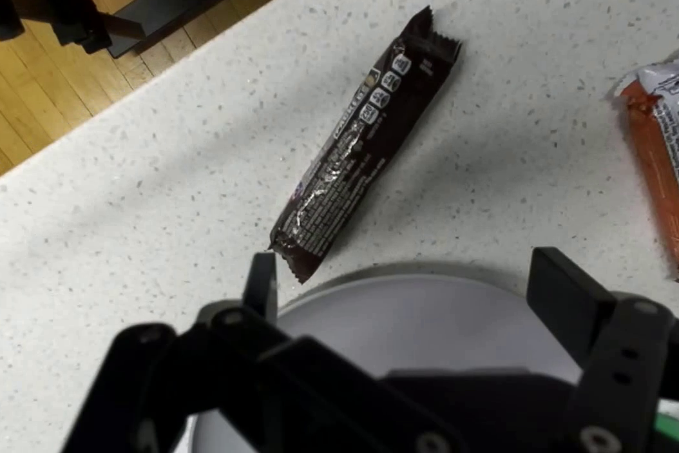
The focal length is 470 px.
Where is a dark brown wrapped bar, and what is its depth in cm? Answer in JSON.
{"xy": [366, 144], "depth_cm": 21.8}
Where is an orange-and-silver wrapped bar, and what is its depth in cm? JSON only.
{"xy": [672, 176], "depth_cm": 22.9}
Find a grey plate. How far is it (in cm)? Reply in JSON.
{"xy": [426, 318], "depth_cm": 27.0}
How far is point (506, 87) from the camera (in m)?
0.237
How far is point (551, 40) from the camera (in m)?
0.230
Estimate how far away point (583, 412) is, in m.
0.075
